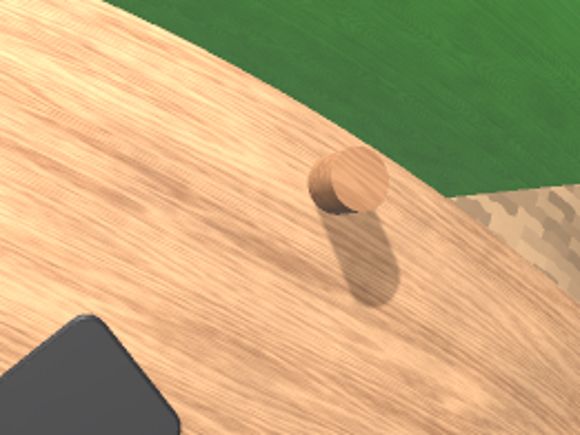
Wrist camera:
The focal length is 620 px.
(1) How far does the cylinder at [350, 180] sit from the point at [221, 54]? Roughly is fine. Answer in a sentence.
Solution: The real-world distance between the point at [221, 54] and the cylinder at [350, 180] is approximately 896 mm.
(2) So how far away from us is the cylinder at [350, 180] in this picture? Roughly is fine. Answer in a sentence.
Solution: The z-distance from the camera to the cylinder at [350, 180] is 268 mm.
(3) I'd like the distance from the camera to the point at [221, 54]. Roughly is fine. Answer in a sentence.
Solution: The point at [221, 54] has a depth from the camera of 1108 mm.
(4) Tell me the distance between the camera and the point at [287, 347]. Roughly is fine. Answer in a sentence.
Solution: From where the picture was taken, the point at [287, 347] is about 283 mm away.
(5) Say which is nearer to the lens: the point at [410, 94] or the point at [61, 187]. Answer in a sentence.
Solution: Between the point at [61, 187] and the point at [410, 94], the nearer to the camera turns out to be the point at [61, 187].
(6) Which is the closer of the two, the point at [378, 100] or the point at [74, 1]? Answer in a sentence.
Solution: Looking at the point at [378, 100] and the point at [74, 1], the camera sits closer to the point at [74, 1].
(7) Give the depth of the point at [58, 74] relative to the camera. Roughly is fine. Answer in a sentence.
Solution: The camera is separated from the point at [58, 74] by 254 mm.
